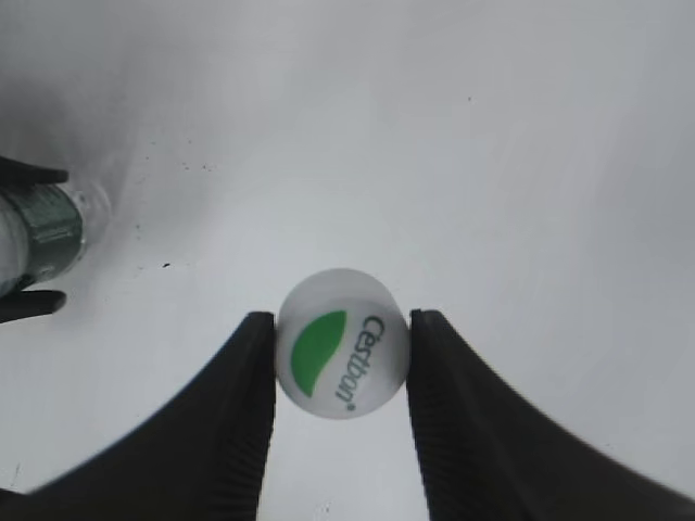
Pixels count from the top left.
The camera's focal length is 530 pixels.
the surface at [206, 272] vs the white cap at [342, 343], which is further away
The surface at [206, 272], by depth.
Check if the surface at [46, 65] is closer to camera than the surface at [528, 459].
No
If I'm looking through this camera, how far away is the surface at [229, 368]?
Maybe 9.2 centimetres.
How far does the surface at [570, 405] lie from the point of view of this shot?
The surface at [570, 405] sits about 30.9 centimetres away.
